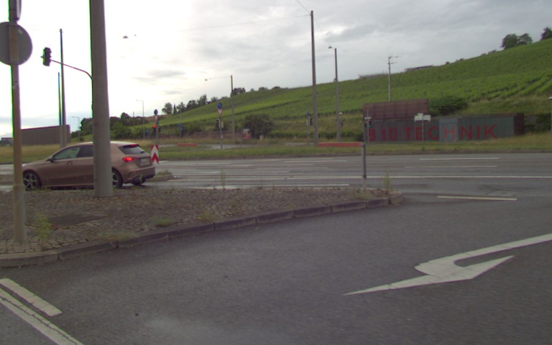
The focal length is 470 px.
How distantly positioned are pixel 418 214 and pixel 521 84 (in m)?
80.4

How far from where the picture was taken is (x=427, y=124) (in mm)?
57766

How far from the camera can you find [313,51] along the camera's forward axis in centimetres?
4115

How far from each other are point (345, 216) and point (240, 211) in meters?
1.88

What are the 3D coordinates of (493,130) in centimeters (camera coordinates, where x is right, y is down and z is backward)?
(2365, -457, -5290)

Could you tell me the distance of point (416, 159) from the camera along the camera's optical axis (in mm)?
20505

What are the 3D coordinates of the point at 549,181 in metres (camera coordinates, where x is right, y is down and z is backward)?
(6.70, 0.19, -12.09)

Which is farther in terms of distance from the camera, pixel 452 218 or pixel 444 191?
pixel 444 191

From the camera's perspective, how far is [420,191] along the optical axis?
11306 millimetres

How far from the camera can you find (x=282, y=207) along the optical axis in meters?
8.62

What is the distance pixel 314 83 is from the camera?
41.3 m

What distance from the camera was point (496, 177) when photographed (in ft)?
42.6

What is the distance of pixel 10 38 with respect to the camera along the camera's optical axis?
240 inches

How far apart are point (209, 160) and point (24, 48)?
69.8ft

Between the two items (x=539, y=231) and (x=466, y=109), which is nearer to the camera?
(x=539, y=231)

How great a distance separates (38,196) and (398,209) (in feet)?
26.3

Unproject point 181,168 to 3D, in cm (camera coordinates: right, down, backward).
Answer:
(-450, -21, -2217)

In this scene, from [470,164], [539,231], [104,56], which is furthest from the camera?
[470,164]

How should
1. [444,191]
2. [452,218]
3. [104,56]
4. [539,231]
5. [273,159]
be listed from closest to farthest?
1. [539,231]
2. [452,218]
3. [104,56]
4. [444,191]
5. [273,159]

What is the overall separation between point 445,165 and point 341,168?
3634 millimetres

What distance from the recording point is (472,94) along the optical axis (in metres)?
75.1

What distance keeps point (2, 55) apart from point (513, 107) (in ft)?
201
